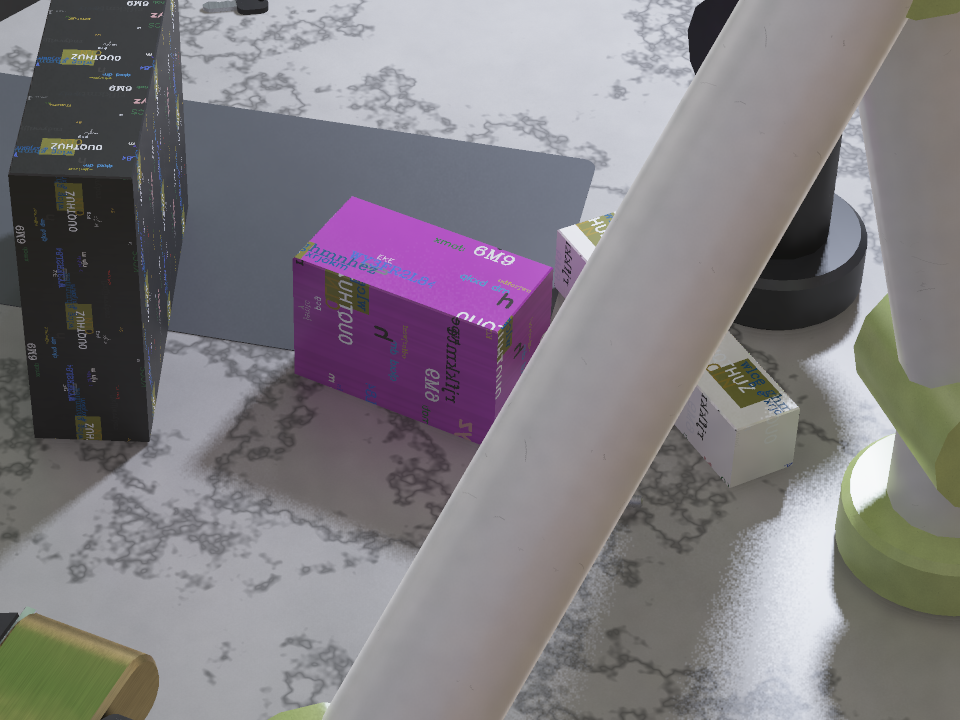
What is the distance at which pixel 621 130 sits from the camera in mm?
1674

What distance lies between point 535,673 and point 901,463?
203 mm

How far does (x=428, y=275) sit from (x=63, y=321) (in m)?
0.184

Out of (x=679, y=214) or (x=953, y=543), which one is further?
(x=953, y=543)

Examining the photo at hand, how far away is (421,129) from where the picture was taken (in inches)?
65.73

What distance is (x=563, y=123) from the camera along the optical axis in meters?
1.678

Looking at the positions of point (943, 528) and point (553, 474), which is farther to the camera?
point (943, 528)

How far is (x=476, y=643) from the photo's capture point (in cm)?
109.1

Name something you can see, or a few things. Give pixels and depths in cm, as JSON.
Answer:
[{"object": "key", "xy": [238, 6], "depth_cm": 175.4}]

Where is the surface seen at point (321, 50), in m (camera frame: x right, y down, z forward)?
(-0.096, -0.187, 1.727)

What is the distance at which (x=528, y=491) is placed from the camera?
1.094 meters

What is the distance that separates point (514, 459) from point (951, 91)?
0.248 meters

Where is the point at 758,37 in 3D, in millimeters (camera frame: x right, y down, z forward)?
(108, -125, 1108)

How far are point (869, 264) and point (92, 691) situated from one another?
59.6 cm

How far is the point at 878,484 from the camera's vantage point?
140.0cm

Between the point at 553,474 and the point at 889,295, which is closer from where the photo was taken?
the point at 553,474

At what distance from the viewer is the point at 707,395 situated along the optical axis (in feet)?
4.716

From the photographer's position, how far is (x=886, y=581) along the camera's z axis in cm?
137.8
